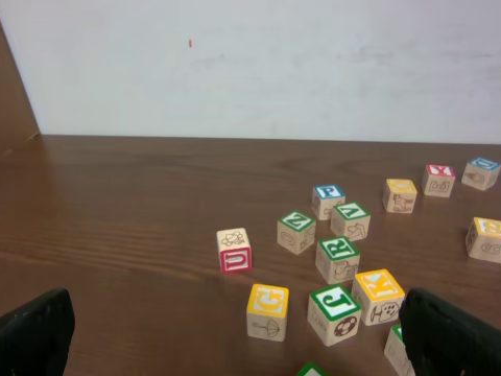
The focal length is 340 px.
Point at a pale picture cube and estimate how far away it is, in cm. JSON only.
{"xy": [379, 294], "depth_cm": 26.7}
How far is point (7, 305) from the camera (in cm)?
31.5
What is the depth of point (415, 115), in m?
0.56
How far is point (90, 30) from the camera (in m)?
0.59
